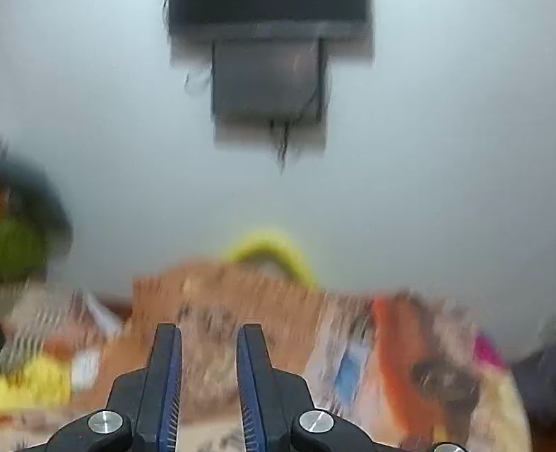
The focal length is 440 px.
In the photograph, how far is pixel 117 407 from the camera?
81 millimetres

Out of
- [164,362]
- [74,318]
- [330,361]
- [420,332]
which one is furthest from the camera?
[74,318]

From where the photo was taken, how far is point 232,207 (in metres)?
1.658

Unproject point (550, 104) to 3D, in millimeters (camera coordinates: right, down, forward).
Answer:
(1031, -439, 1345)

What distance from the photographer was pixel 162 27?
1.540 m

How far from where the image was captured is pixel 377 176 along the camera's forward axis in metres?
1.537

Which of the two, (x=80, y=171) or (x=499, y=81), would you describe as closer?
(x=499, y=81)

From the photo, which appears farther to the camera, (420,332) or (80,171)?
(80,171)

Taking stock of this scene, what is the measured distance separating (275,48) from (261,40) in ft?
0.188

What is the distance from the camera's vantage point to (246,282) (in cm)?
99.2

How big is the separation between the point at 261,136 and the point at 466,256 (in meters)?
0.888

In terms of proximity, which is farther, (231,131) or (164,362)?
(231,131)

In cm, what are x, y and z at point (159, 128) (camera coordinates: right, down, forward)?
(-45.6, -38.6, 163.4)

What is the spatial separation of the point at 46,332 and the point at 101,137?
36.58 inches

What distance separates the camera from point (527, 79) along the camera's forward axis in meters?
1.344

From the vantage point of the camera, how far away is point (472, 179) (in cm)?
147.2

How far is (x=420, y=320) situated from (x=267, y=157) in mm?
906

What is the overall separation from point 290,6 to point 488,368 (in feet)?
4.117

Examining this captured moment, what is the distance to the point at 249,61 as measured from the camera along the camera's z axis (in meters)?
1.447

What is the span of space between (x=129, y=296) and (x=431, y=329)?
54.30 inches

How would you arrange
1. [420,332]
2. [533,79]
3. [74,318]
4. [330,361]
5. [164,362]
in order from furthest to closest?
[533,79]
[74,318]
[420,332]
[330,361]
[164,362]

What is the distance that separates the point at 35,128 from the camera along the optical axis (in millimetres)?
1725

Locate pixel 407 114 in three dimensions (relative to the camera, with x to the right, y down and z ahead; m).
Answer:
(0.466, -0.389, 1.466)
